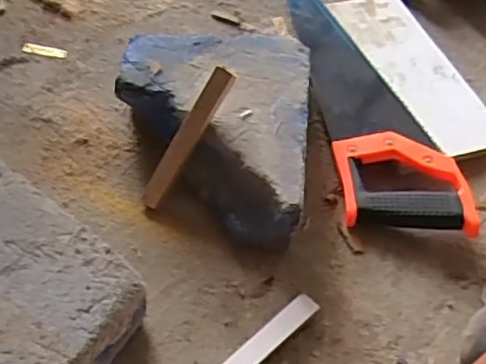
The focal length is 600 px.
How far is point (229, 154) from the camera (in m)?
0.596
